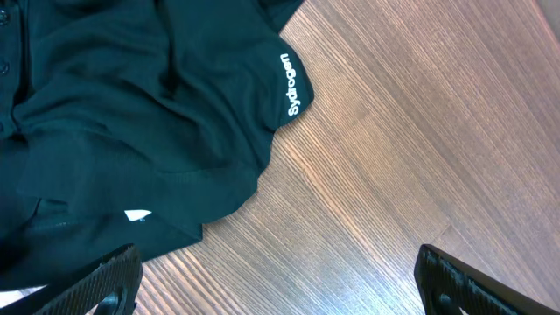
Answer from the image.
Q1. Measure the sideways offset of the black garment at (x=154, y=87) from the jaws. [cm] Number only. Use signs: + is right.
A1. -8.7

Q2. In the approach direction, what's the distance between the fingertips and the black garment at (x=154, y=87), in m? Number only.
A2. 0.127

